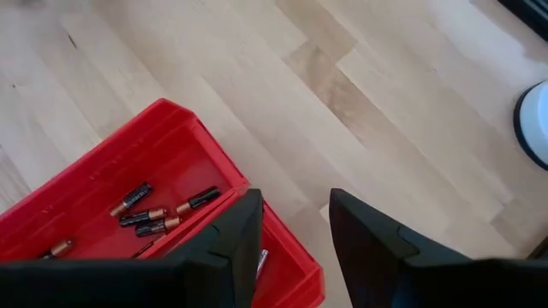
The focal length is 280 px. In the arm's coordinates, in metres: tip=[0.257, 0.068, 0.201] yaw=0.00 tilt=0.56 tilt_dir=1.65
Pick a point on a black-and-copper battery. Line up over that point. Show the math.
Black-and-copper battery: pixel (139, 192)
Spot straight below the gripper: (291, 207)
Offset right in the picture ≈ -0.167 m
Offset up in the picture ≈ 0.015 m
Picture right, in the arm's axes = (cos(yaw), sin(yaw)) = (cos(0.00), sin(0.00)) = (1.000, 0.000)
Picture up, in the arm's axes = (-sin(yaw), cos(yaw)) = (0.000, 1.000)
Move = offset right × picture right + offset up × picture up = -0.167 × (1.000, 0.000) + 0.015 × (0.000, 1.000) = (-0.167, 0.015) m
New position = tip + move = (0.257, 0.068) + (-0.167, 0.015) = (0.090, 0.083) m
Distance to move = √((-0.167)² + 0.015²) = 0.168 m
Already lined up (within 0.02 m)? 0.168 ≥ 0.02, so no
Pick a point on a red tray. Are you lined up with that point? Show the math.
Red tray: pixel (163, 151)
Spot straight below the gripper: (291, 207)
Offset right in the picture ≈ -0.137 m
Offset up in the picture ≈ 0.059 m
Picture right, in the arm's axes = (cos(yaw), sin(yaw)) = (cos(0.00), sin(0.00)) = (1.000, 0.000)
Picture up, in the arm's axes = (-sin(yaw), cos(yaw)) = (0.000, 1.000)
Move = offset right × picture right + offset up × picture up = -0.137 × (1.000, 0.000) + 0.059 × (0.000, 1.000) = (-0.137, 0.059) m
New position = tip + move = (0.257, 0.068) + (-0.137, 0.059) = (0.120, 0.127) m
Distance to move = √((-0.137)² + 0.059²) = 0.149 m
Lined up (within 0.02 m)? 0.149 ≥ 0.02, so no
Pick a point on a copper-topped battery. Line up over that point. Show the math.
Copper-topped battery: pixel (155, 214)
Spot straight below the gripper: (291, 207)
Offset right in the picture ≈ -0.148 m
Offset up in the picture ≈ -0.008 m
Picture right, in the arm's axes = (cos(yaw), sin(yaw)) = (cos(0.00), sin(0.00)) = (1.000, 0.000)
Picture up, in the arm's axes = (-sin(yaw), cos(yaw)) = (0.000, 1.000)
Move = offset right × picture right + offset up × picture up = -0.148 × (1.000, 0.000) + (-0.008) × (0.000, 1.000) = (-0.148, -0.008) m
New position = tip + move = (0.257, 0.068) + (-0.148, -0.008) = (0.109, 0.060) m
Distance to move = √((-0.148)² + (-0.008)²) = 0.148 m
Already lined up (within 0.02 m)? 0.148 ≥ 0.02, so no
